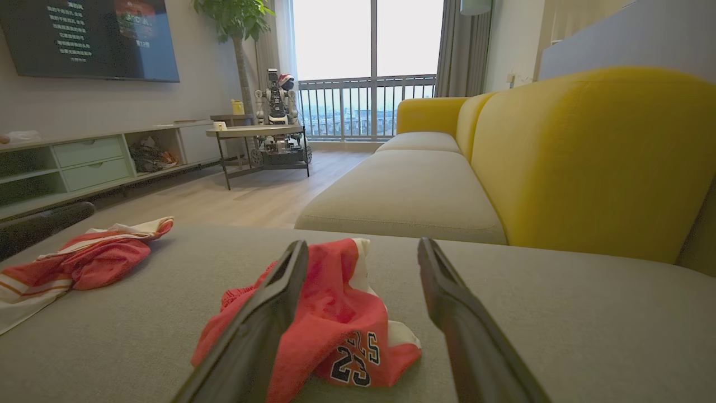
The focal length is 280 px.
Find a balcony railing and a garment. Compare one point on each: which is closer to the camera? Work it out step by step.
Balcony railing: pixel (347, 105), depth: about 407.9 cm
Garment: pixel (100, 255), depth: about 40.4 cm
Compare the depths: 40.4 < 407.9
Closer: garment
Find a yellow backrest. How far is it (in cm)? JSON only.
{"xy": [593, 161], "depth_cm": 51.1}
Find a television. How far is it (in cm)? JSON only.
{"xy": [75, 38], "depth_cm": 179.3}
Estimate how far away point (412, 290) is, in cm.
35.3
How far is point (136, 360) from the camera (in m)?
0.275
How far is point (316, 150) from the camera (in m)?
4.140
